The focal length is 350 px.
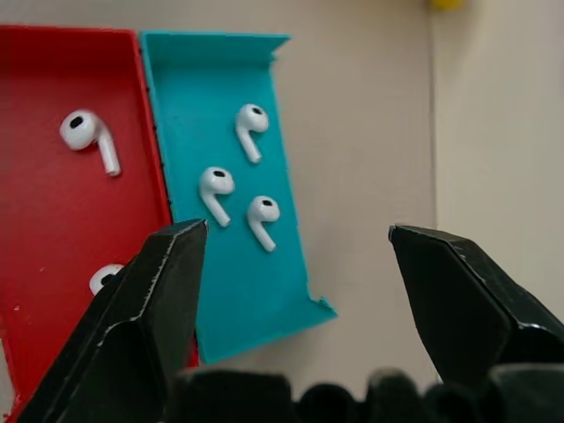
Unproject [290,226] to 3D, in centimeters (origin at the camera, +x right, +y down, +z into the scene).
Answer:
(0.7, 1.0, 19.9)

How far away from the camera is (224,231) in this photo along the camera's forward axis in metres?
0.181

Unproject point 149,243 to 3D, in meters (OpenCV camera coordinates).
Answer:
(-0.028, 0.008, 0.076)

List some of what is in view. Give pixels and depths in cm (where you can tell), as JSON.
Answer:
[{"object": "blue tray", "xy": [256, 282]}, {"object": "red tray", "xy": [53, 230], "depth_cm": 14.7}]

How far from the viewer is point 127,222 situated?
16.0cm

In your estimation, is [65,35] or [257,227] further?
[257,227]

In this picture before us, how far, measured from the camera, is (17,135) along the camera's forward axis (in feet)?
0.470

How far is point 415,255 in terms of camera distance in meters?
0.090

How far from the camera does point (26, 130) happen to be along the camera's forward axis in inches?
5.70

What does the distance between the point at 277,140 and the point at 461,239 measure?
0.446ft

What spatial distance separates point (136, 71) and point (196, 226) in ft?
0.310

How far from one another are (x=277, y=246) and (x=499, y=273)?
0.437ft

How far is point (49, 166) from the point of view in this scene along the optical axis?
5.81 inches

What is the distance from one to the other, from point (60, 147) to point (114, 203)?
0.105 ft

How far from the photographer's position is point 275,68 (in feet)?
0.660

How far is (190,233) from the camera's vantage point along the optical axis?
0.087 metres

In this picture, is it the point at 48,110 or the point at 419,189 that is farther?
the point at 419,189

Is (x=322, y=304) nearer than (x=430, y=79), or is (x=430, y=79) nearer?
(x=322, y=304)
